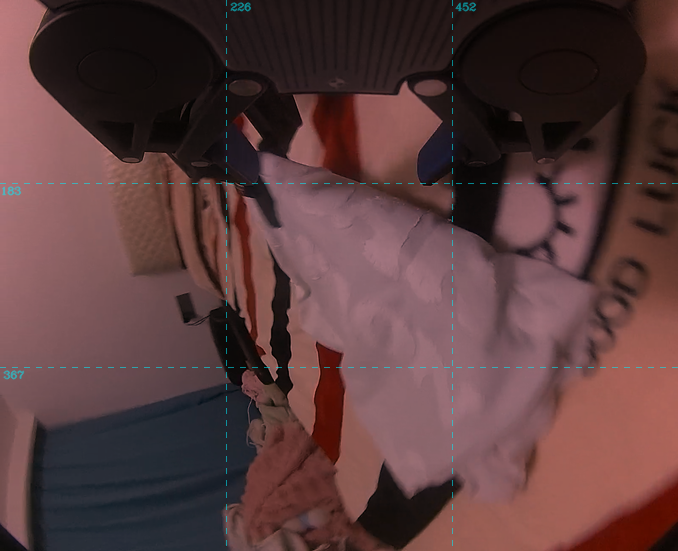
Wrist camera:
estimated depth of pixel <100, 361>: 1.5m.
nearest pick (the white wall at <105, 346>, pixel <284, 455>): Pixel <284, 455>.
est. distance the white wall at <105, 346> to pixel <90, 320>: 0.2m.
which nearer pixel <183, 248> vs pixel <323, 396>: Pixel <323, 396>.
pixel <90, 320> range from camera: 1.4m.
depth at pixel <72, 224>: 1.2m.
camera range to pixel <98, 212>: 1.3m.
